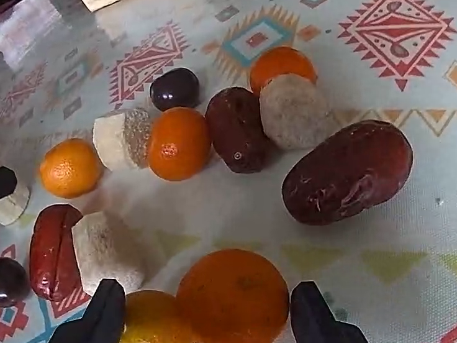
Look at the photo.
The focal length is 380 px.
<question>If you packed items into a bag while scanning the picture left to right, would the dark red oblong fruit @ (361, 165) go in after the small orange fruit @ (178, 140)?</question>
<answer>yes</answer>
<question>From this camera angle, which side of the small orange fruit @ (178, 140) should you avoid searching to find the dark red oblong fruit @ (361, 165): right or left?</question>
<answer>left</answer>
